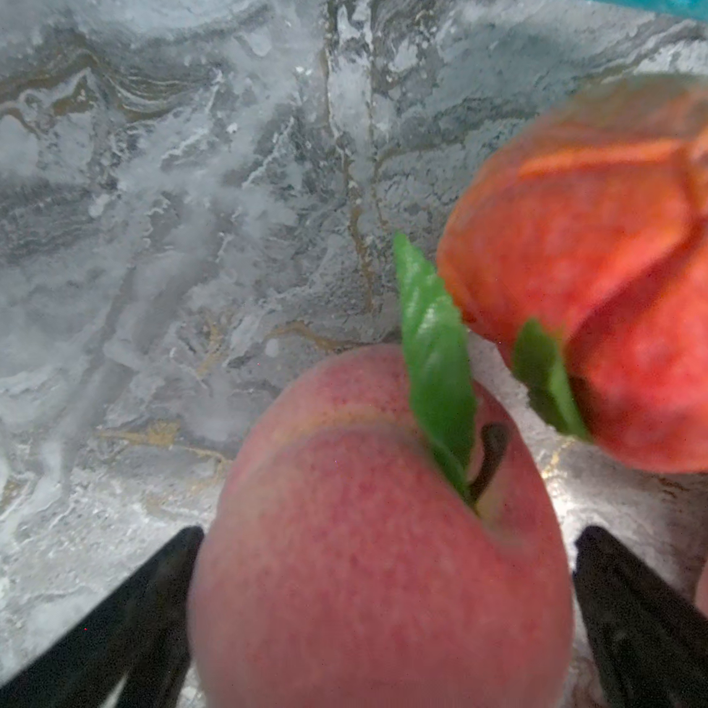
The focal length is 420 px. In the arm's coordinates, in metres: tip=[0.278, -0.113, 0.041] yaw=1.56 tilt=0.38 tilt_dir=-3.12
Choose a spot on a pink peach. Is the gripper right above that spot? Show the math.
Pink peach: pixel (363, 608)
Where the gripper would land: (395, 552)
Gap right in the picture ≈ -0.004 m
Gap up in the picture ≈ 0.014 m (measured in the arm's xy plane; from this camera angle, the point appears below the landing spot)
Picture right, in the arm's axes = (cos(yaw), sin(yaw)) = (cos(1.56), sin(1.56)) = (0.011, 1.000)
Picture up, in the arm's axes = (-sin(yaw), cos(yaw)) = (-1.000, 0.011)
Move = gap right × picture right + gap up × picture up = -0.004 × (0.011, 1.000) + 0.014 × (-1.000, 0.011) = (-0.014, -0.004) m
Goal = tip + move = (0.278, -0.113) + (-0.014, -0.004) = (0.264, -0.117) m
Length of the move = √((-0.014)² + (-0.004)²) = 0.015 m
Lined up (within 0.02 m)? 0.015 < 0.02, so yes
